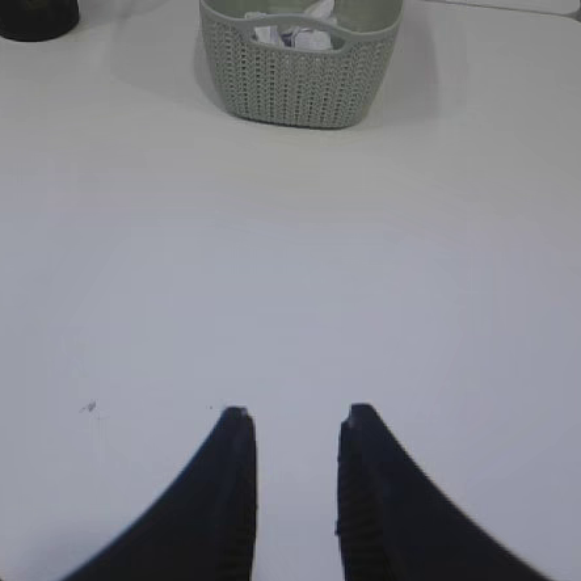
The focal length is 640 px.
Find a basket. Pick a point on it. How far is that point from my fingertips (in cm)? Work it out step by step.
Where the fingertips would meet: at (295, 424), depth ≈ 12.1 cm
Basket: at (268, 84), depth ≈ 48.3 cm
Ahead = object depth - fingertip depth = 48.3 - 12.1 = 36.2 cm
Right of the fingertips ≈ -2.4 cm
Down from the fingertips ≈ -17.9 cm
Straight-line distance = √(ahead² + right² + down²) = √(36.2² + (-2.4)² + (-17.9)²) = 40.5 cm
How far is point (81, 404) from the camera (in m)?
0.357
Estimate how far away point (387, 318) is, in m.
0.409
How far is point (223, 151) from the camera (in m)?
0.498
